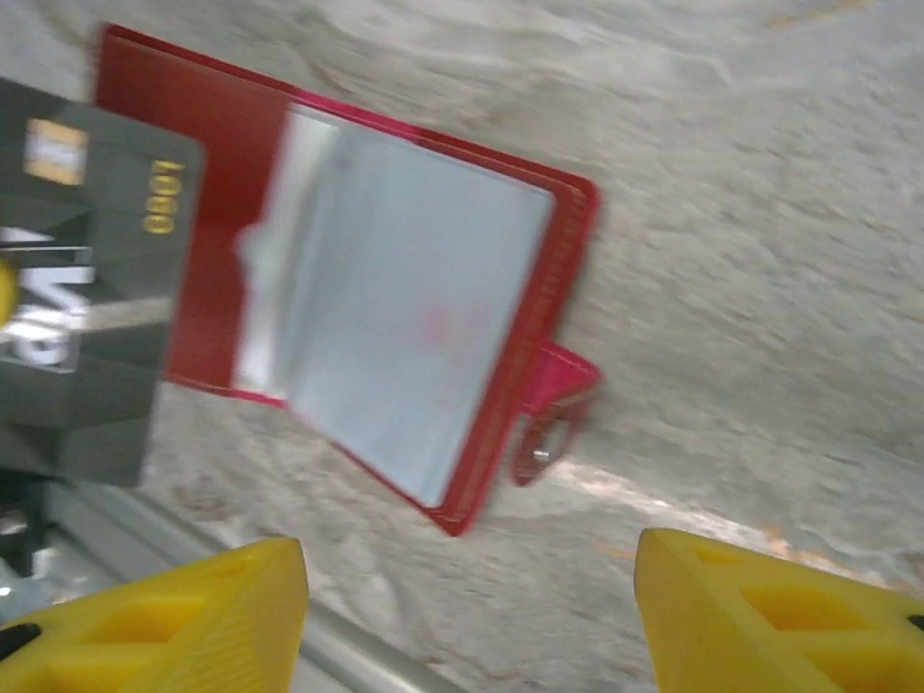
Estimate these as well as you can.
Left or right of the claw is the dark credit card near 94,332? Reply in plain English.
With the gripper as reference, the dark credit card near 94,332 sits to the left.
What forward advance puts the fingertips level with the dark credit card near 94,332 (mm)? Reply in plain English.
Depth-wise, along the approach, the dark credit card near 94,332 lies in front of the fingers by 46 millimeters.
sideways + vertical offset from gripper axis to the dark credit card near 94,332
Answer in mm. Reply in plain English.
Aligning the claw with the dark credit card near 94,332 in the gripper frame takes 84 millimeters to the left and 21 millimeters up.
